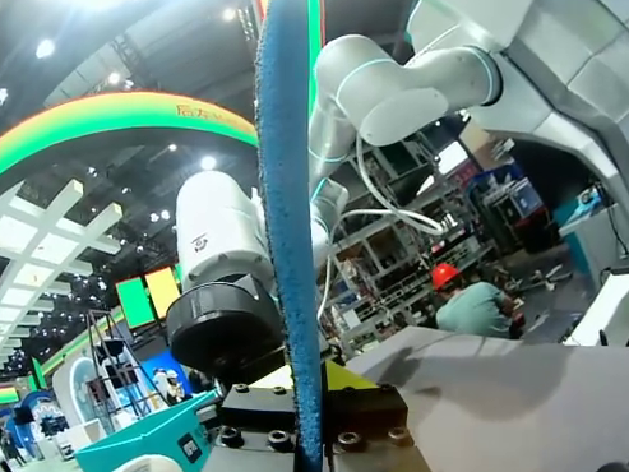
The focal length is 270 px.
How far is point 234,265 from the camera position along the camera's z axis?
23.8cm

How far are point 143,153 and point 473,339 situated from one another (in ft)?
18.904

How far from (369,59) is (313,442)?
429 millimetres

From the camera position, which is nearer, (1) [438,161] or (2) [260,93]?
(2) [260,93]

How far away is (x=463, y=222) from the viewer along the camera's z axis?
2437mm

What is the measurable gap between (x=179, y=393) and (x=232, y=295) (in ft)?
18.234

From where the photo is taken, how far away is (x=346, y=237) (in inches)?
94.39

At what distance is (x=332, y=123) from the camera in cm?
44.5

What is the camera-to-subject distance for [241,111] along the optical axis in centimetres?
526.8

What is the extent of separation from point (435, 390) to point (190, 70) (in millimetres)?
5488

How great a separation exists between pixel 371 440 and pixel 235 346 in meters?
0.125

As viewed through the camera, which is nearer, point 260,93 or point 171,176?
point 260,93

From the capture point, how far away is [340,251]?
2.405 metres

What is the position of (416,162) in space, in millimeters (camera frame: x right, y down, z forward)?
(1016, -759, 2529)

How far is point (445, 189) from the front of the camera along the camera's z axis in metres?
2.433

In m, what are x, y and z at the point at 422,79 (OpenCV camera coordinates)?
(0.153, -0.232, 0.324)

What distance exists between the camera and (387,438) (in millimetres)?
59

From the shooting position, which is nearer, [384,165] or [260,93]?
[260,93]

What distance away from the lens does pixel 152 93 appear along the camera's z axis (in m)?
3.329

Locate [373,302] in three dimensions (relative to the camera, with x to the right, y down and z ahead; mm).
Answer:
(519, 589, 2305)

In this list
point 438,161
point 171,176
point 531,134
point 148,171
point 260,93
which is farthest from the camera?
point 171,176

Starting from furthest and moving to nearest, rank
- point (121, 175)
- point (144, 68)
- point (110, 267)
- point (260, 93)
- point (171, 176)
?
point (110, 267), point (171, 176), point (121, 175), point (144, 68), point (260, 93)

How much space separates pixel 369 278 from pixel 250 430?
7.609 feet
